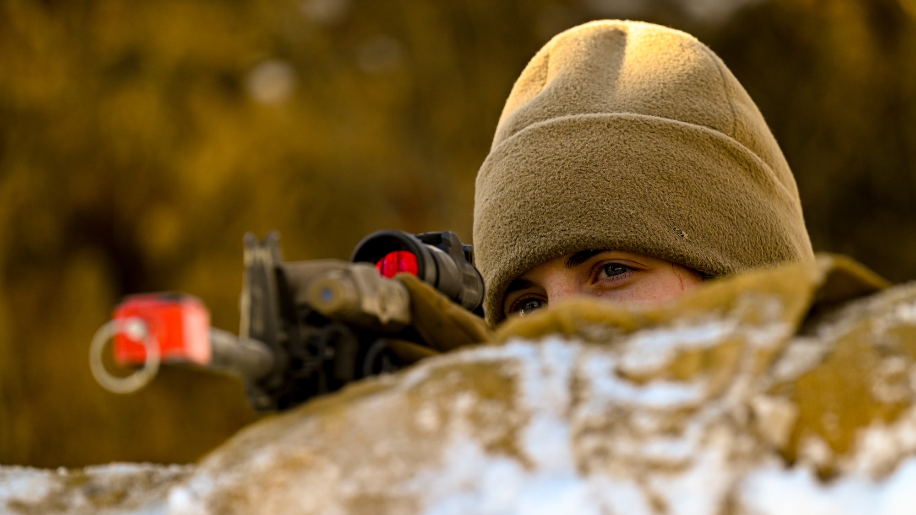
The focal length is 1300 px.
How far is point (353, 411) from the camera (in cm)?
83.7
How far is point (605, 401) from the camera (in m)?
0.814
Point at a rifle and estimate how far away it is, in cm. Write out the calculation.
Pixel: (296, 318)
Opposite edges: (89, 365), (480, 279)
Size in the image = sqrt((480 - 89)**2 + (365 - 279)**2) = 400 px
Actual size ~ 28.1 cm
Depth = focal length * actual size / size in the image = 1300 * 28.1 / 400 = 91.3 cm
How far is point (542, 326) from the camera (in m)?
0.866
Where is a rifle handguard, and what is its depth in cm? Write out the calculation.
Pixel: (361, 298)
Opposite edges: (308, 284), (409, 311)
Size in the image = sqrt((409 - 308)**2 + (311 - 284)**2) = 105 px
Actual size ~ 7.4 cm
Depth = focal length * actual size / size in the image = 1300 * 7.4 / 105 = 91.6 cm
